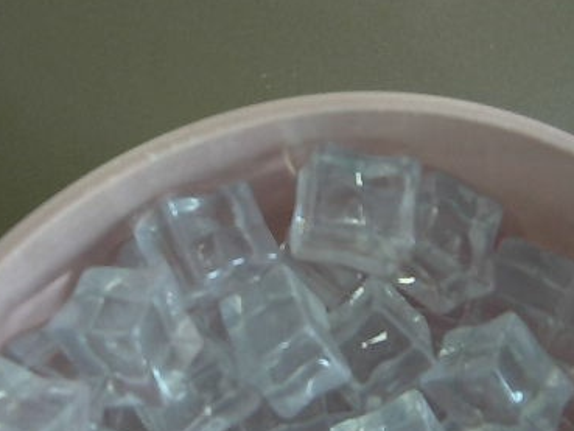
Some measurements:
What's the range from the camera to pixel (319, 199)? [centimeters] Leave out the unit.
16.1
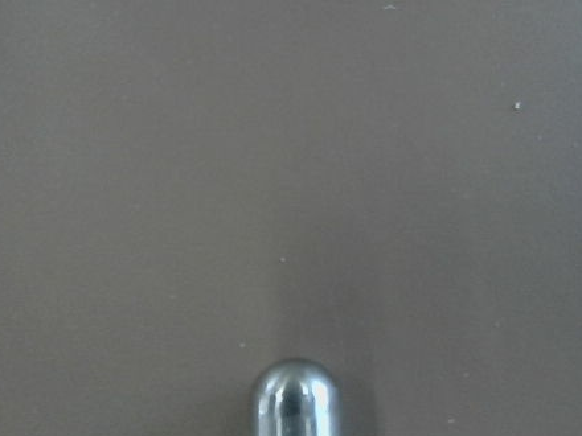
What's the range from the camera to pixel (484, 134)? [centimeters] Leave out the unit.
17.8
